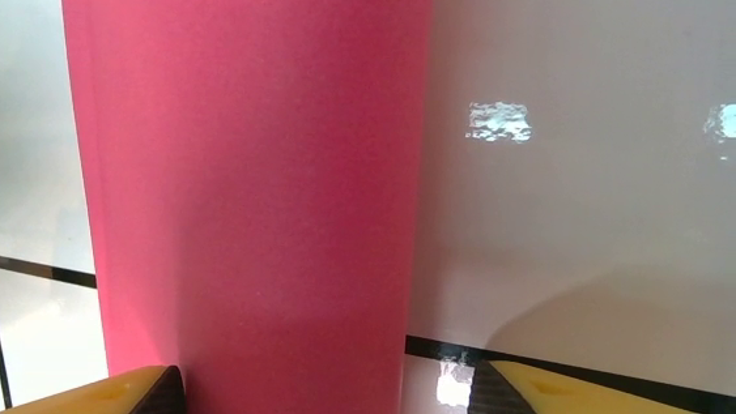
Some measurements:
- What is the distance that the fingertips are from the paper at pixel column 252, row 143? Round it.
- 5 centimeters.
